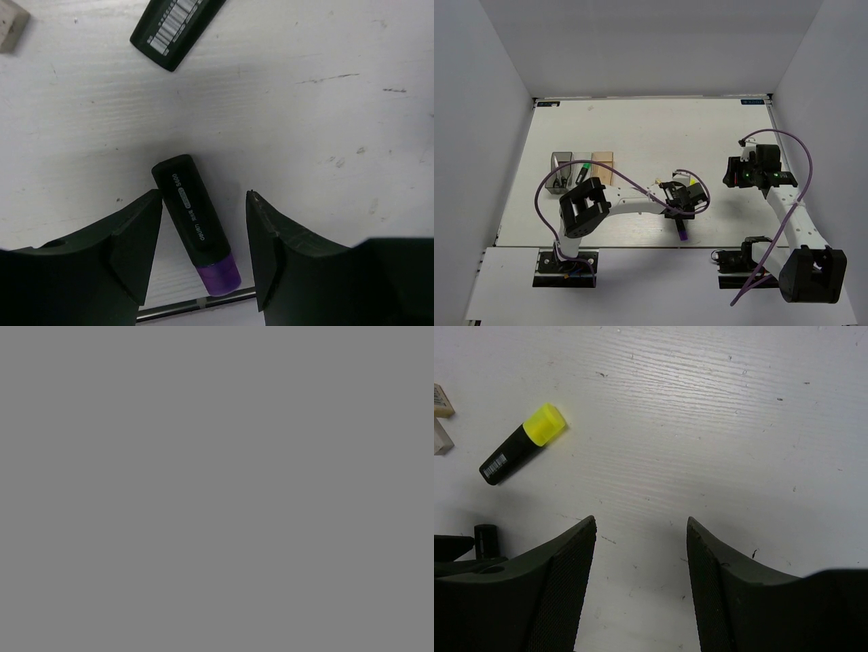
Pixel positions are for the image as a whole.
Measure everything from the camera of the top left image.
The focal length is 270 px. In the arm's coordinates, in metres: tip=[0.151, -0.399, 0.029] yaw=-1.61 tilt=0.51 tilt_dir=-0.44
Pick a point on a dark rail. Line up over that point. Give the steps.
Dark rail: at (197, 307)
Spot straight below the gripper: (200, 191)
Offset right in the image ≈ -0.003 m
Offset up in the image ≈ -0.113 m
Image right, in the arm's axes = (cos(yaw), sin(yaw)) = (cos(-1.61), sin(-1.61)) = (-0.039, -0.999)
Image up, in the arm's axes = (-sin(yaw), cos(yaw)) = (0.999, -0.039)
Move = offset right * image right + offset up * image up = -0.003 * (-0.039, -0.999) + (-0.113) * (0.999, -0.039) = (-0.113, 0.007) m
Goal = tip + move = (0.151, -0.399) + (-0.113, 0.007) = (0.038, -0.392) m
Distance to move = sqrt((-0.113)^2 + 0.007^2) = 0.113 m
Lined up before moving (within 0.02 m)? 0.113 >= 0.02, so no
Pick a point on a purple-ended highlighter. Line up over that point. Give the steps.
Purple-ended highlighter: at (195, 224)
Spot straight below the gripper: (200, 191)
Offset right in the image ≈ -0.004 m
Offset up in the image ≈ -0.020 m
Image right, in the arm's axes = (cos(yaw), sin(yaw)) = (cos(-1.61), sin(-1.61)) = (-0.039, -0.999)
Image up, in the arm's axes = (-sin(yaw), cos(yaw)) = (0.999, -0.039)
Move = offset right * image right + offset up * image up = -0.004 * (-0.039, -0.999) + (-0.020) * (0.999, -0.039) = (-0.020, 0.005) m
Goal = tip + move = (0.151, -0.399) + (-0.020, 0.005) = (0.131, -0.394) m
Distance to move = sqrt((-0.020)^2 + 0.005^2) = 0.021 m
Lined up before moving (within 0.02 m)? 0.021 >= 0.02, so no
